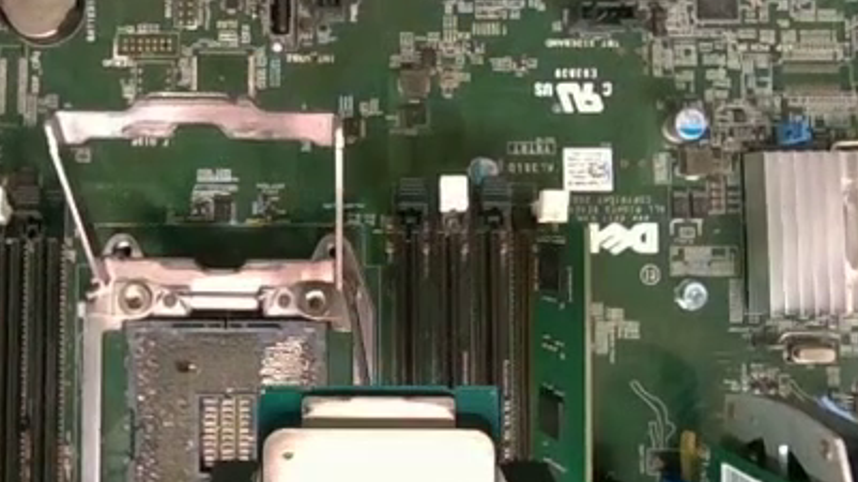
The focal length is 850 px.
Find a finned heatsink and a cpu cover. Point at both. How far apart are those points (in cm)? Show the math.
Finned heatsink: at (841, 230), depth ≈ 21.0 cm
Cpu cover: at (197, 112), depth ≈ 22.6 cm
Gap in the image plane ≈ 16.5 cm
Depth gap = 22.6 - 21.0 = 1.6 cm
Total distance = sqrt(gap in the image plane^2 + depth gap^2) = sqrt(16.5^2 + 1.6^2) = 16.6 cm
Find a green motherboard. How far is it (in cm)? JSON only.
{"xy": [570, 48], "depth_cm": 22.6}
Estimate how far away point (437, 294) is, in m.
0.22
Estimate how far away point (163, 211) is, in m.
0.23
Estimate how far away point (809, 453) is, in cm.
16.1
